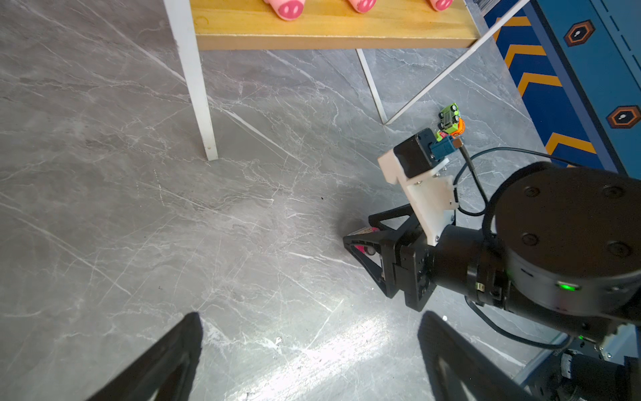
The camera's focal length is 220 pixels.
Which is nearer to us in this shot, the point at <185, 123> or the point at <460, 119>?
The point at <185, 123>.
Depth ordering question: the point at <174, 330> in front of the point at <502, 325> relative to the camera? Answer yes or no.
Yes.
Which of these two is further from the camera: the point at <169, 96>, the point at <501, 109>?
The point at <501, 109>.
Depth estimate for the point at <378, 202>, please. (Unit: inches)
13.5 in.
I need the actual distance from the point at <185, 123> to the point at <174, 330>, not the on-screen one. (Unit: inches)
10.2 in.
